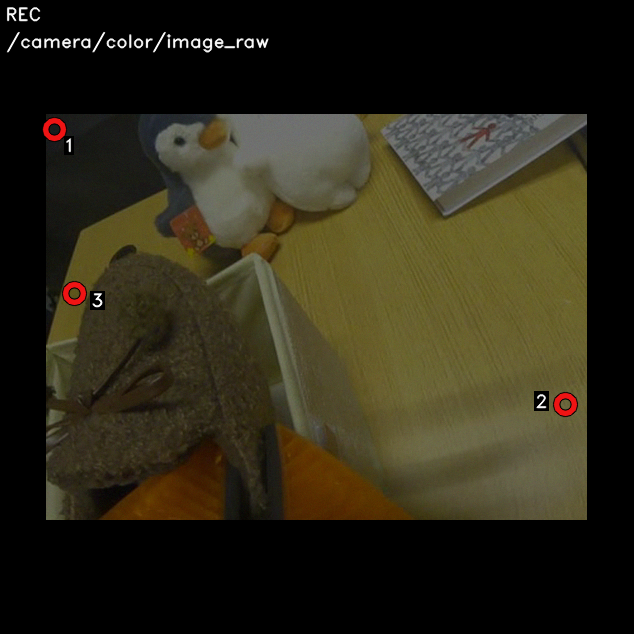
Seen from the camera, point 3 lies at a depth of 23.8 inches.
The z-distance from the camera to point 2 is 11.6 inches.
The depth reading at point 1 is 22.5 inches.
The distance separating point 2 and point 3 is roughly 27.3 inches.
